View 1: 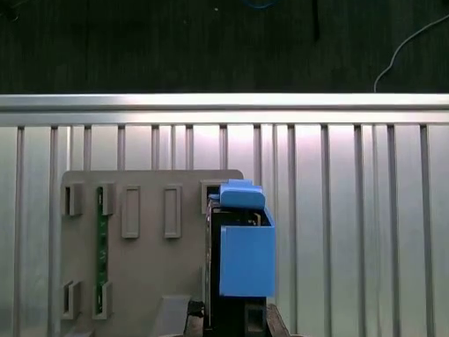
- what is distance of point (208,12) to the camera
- That's 124.7 cm.
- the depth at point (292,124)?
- Its depth is about 41.5 cm.
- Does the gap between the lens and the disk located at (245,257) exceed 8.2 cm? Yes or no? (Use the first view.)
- Yes.
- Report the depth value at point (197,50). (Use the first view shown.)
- The depth is 123.7 cm.
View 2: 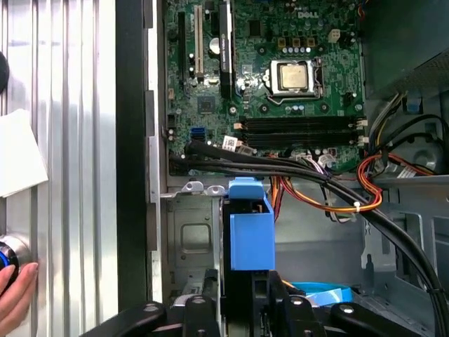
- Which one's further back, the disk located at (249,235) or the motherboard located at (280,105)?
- That would be the motherboard.
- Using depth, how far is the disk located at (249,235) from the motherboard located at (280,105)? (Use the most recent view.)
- They're about 25.5 cm apart.
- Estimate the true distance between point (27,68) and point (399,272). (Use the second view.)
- Estimated: 51.1 cm.
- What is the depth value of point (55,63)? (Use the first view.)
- It's roughly 120.8 cm from the lens.
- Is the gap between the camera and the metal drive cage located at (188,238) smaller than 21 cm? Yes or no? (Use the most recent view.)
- No.
